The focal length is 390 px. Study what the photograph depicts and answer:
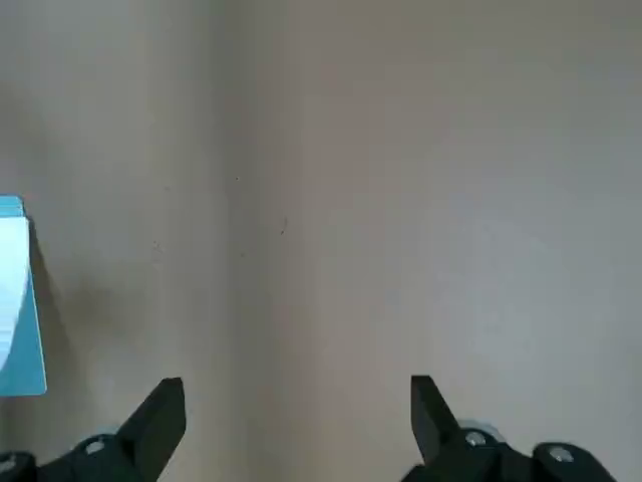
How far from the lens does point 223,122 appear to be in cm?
55.9

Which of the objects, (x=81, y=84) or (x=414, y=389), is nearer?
(x=414, y=389)

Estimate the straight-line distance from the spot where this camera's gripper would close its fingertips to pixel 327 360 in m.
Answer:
0.459

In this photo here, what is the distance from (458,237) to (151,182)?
0.458 meters

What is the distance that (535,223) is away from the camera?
56.8cm

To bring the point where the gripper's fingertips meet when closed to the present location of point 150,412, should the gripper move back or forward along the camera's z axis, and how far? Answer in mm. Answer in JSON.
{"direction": "back", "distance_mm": 41}

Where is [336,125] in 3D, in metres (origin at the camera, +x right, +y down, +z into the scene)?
(0.020, -0.169, 0.558)

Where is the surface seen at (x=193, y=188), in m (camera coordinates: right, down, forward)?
(-0.189, -0.080, 0.569)

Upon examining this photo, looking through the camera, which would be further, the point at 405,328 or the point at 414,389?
the point at 405,328

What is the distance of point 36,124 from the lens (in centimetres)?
55.7

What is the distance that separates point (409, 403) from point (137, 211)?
0.505 meters

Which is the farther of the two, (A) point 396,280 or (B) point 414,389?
(A) point 396,280

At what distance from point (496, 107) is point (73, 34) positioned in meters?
0.606

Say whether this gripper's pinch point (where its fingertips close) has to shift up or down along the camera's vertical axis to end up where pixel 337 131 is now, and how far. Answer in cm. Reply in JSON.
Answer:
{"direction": "up", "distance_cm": 21.5}

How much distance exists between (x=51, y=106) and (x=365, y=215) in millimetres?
480

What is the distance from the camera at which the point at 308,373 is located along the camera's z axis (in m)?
0.598

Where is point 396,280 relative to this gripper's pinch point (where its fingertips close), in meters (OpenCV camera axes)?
(0.120, 0.002, 0.426)

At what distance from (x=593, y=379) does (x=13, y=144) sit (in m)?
0.934

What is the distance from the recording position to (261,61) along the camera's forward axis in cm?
54.9

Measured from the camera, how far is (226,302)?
587 mm

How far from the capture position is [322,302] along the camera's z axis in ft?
1.927

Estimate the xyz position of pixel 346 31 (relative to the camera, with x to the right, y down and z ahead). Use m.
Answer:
(0.034, -0.296, 0.542)

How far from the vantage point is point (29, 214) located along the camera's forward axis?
570mm

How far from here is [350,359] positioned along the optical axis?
596 millimetres

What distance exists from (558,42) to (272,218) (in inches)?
18.53
